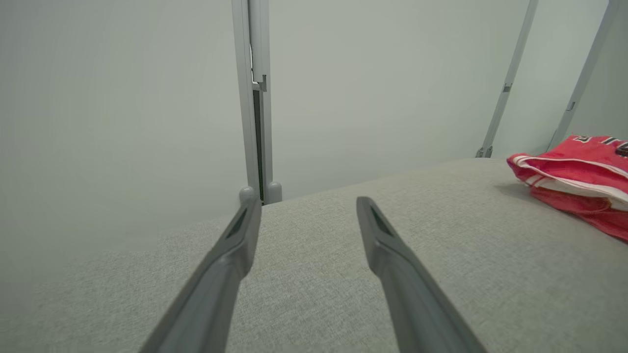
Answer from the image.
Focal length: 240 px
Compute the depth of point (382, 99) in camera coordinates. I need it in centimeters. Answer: Estimated at 70.0 centimeters.
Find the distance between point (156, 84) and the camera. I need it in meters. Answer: Somewhere near 0.438 meters.
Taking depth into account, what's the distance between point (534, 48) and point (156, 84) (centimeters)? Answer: Best guess: 132.4 centimeters.
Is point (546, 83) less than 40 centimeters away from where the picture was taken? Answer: No.
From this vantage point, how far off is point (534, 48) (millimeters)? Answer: It's roughly 912 millimeters from the lens.
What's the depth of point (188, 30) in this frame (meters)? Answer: Point (188, 30) sits about 0.426 meters away.
